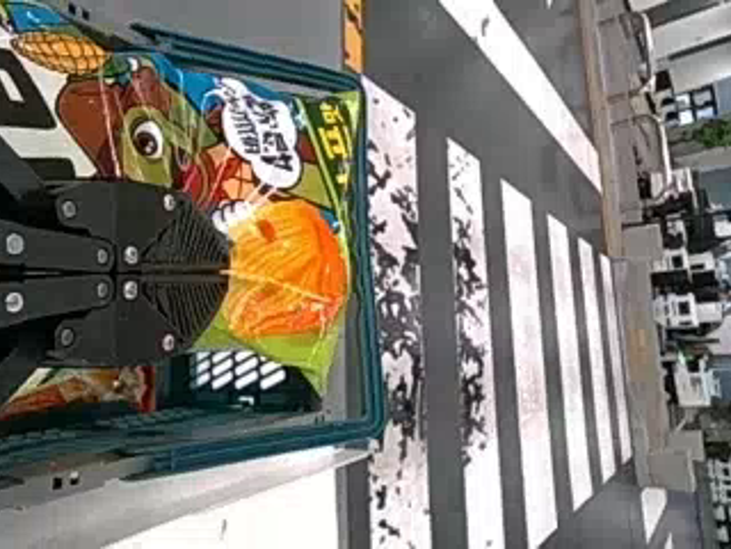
What distance separates the spot at (x=193, y=483) from the camera? I need it in meters.
=> About 0.39 metres.
Depth estimate for the spot at (x=494, y=277), please. I need it in meters.
=> About 2.85 metres.
Not the pixel distance, the real one: how far is the spot at (x=494, y=277) from the spot at (x=583, y=291)? I need it in meters.
=> About 2.06 metres.
Judging from the image, how far is the spot at (x=620, y=223) from the spot at (x=528, y=314)? I need it in meters.
=> About 3.36 metres.
Say the depth of the spot at (x=528, y=314). I need it in meters.
=> About 3.24 metres.
